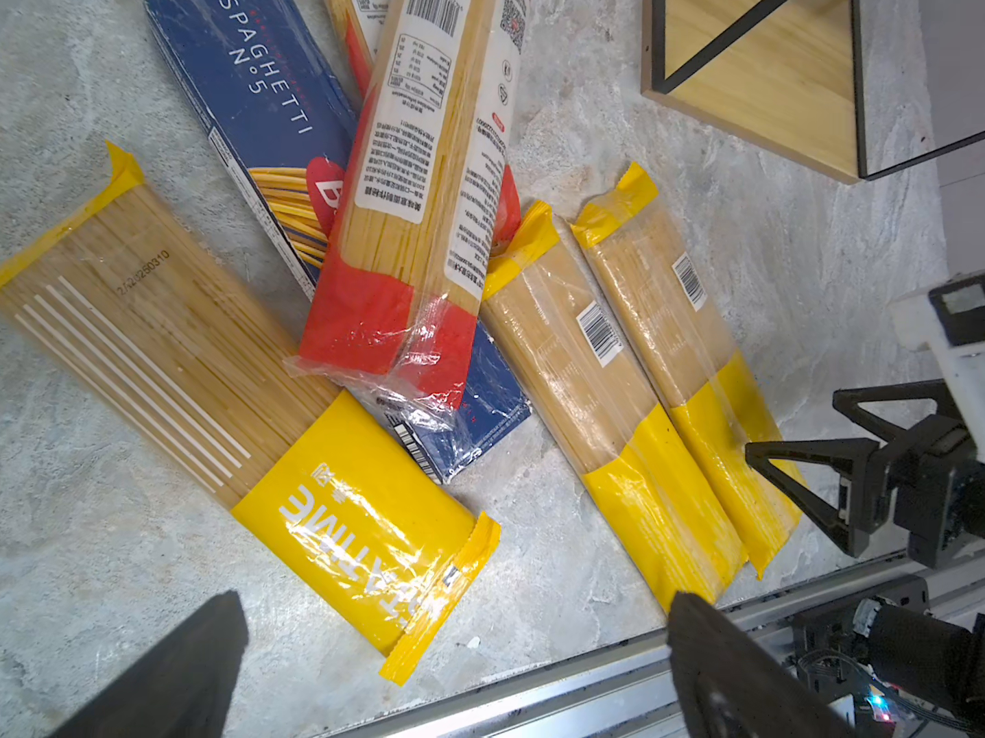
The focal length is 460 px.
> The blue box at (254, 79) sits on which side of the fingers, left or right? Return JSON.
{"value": "left"}
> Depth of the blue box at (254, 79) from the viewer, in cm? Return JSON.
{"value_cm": 22.5}
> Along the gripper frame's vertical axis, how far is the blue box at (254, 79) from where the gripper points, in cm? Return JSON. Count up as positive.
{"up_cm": 9.5}
